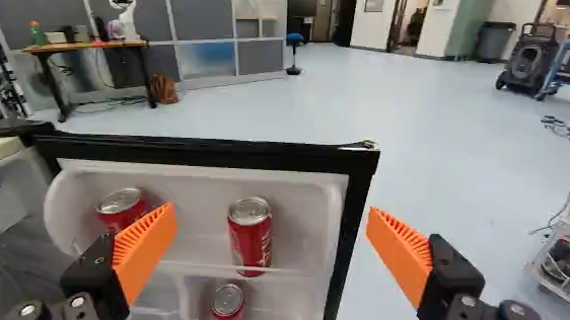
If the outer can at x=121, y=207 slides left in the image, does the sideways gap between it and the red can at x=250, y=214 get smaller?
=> No
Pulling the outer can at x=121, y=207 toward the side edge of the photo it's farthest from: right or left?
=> Right
